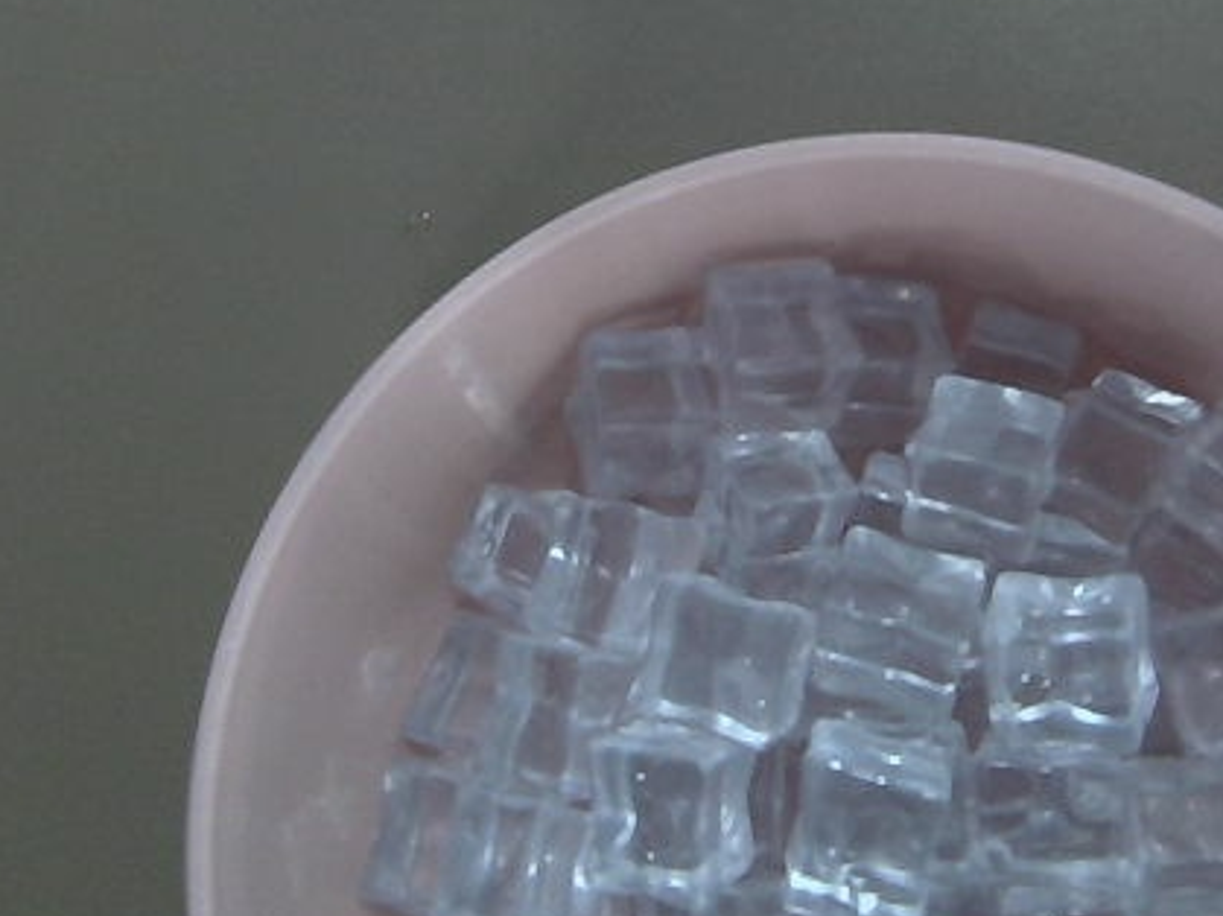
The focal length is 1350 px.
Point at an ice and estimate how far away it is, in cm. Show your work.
Location: (728, 654)
Opposite edges: (653, 639), (804, 684)
Size in pixels = √((804 − 653)² + (684 − 639)²) = 158 px
Real size ≈ 2.6 cm
Distance from the camera = focal length × real size ÷ size in pixels = 1350 × 2.6 ÷ 158 = 22.2 cm
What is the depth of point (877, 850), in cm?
21.8
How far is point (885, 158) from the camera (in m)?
0.20
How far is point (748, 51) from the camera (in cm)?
30.4
